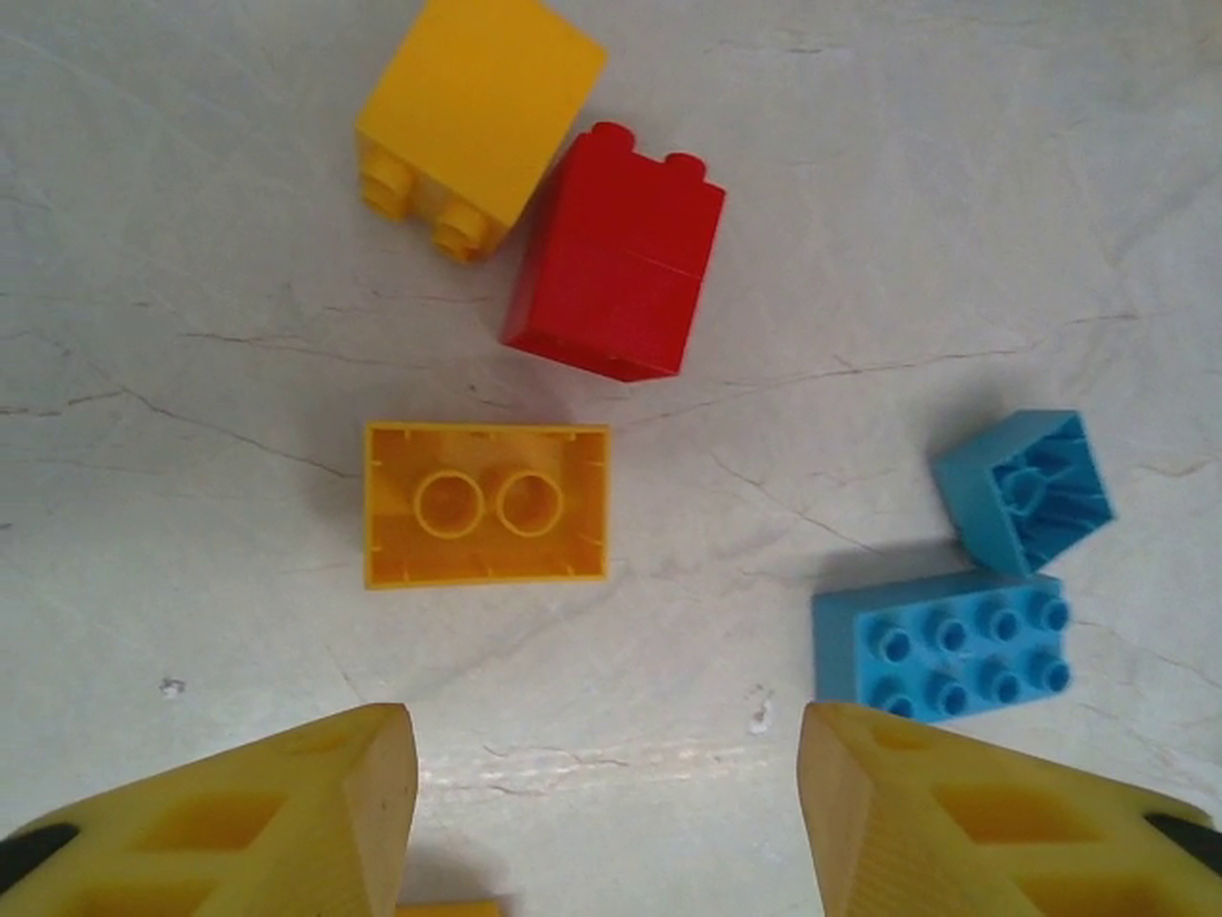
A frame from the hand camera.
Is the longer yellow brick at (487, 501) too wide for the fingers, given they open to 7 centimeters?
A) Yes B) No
B
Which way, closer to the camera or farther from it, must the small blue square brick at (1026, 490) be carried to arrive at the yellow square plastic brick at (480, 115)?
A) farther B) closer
B
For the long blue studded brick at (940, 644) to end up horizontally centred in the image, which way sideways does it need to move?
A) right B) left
B
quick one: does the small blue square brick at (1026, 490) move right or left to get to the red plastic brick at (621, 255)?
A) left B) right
A
